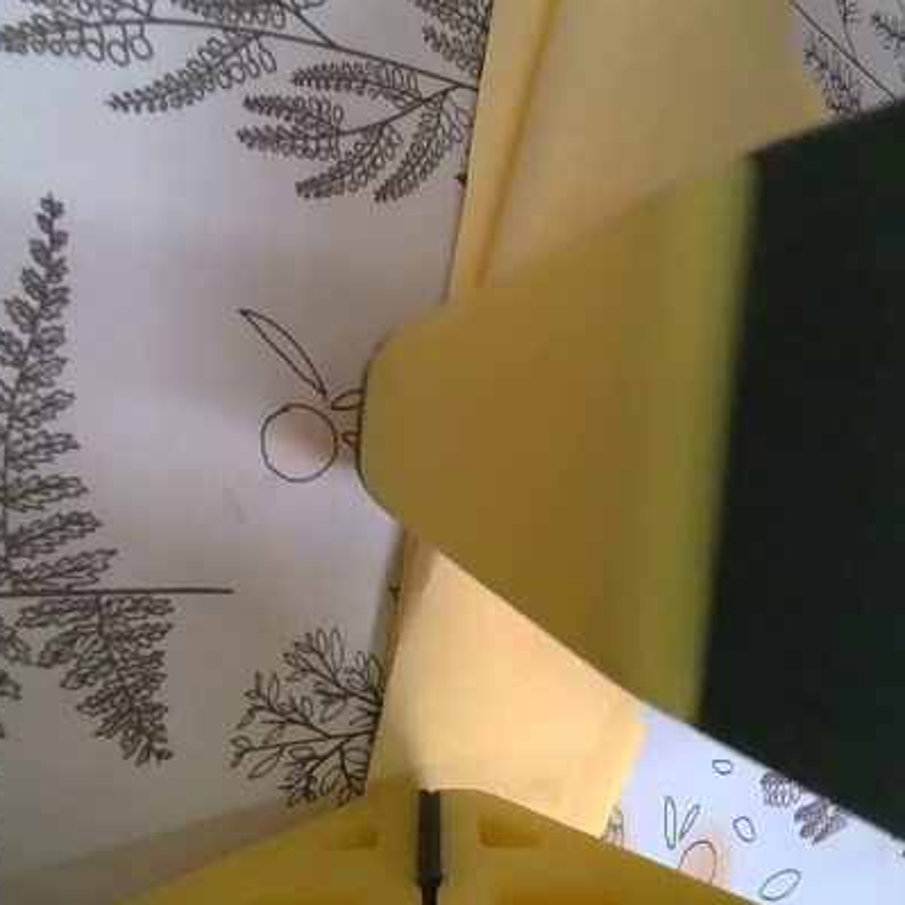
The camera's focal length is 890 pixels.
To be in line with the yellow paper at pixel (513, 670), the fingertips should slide 1 cm right.
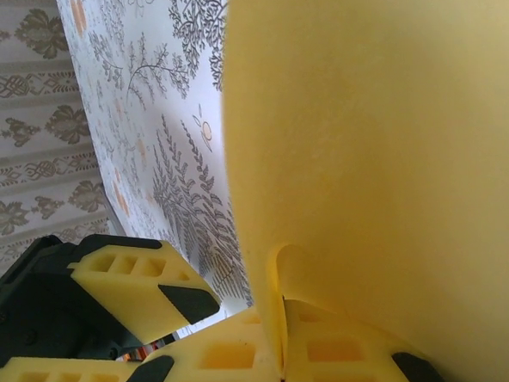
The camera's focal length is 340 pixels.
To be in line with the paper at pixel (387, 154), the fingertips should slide 2 cm right.
